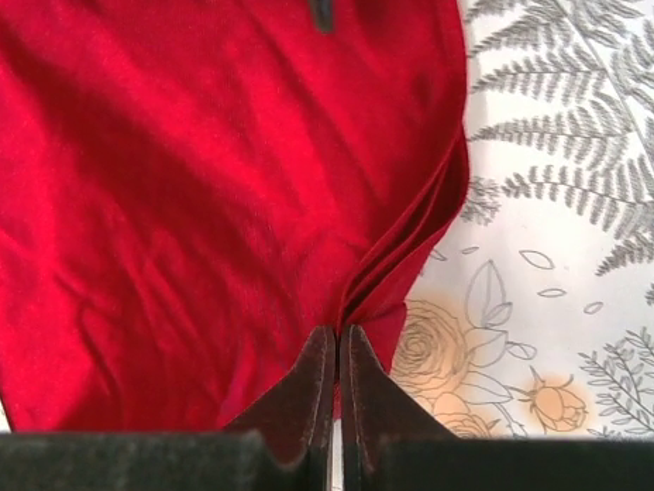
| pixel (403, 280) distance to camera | 7.9 in |
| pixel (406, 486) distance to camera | 1.3 in |
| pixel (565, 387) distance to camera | 7.8 in |
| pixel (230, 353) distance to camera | 9.3 in |
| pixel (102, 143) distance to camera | 9.8 in |
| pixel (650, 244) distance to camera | 7.5 in |
